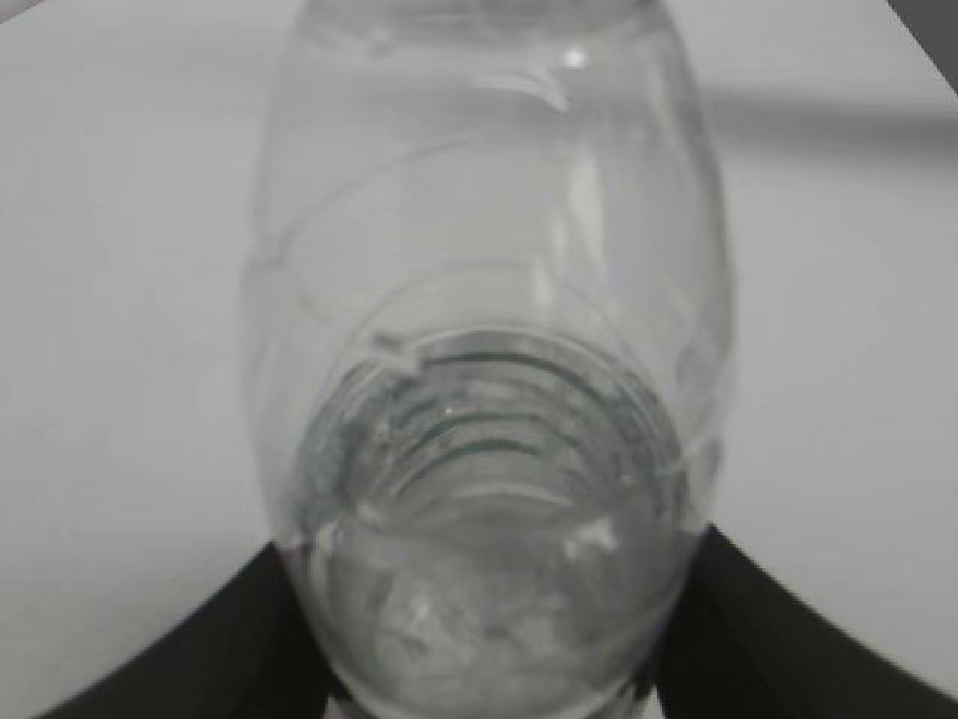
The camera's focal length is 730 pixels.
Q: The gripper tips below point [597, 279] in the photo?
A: Yes.
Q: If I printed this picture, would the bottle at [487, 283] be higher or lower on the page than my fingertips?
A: Higher.
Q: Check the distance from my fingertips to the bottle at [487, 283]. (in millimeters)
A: 161 mm.
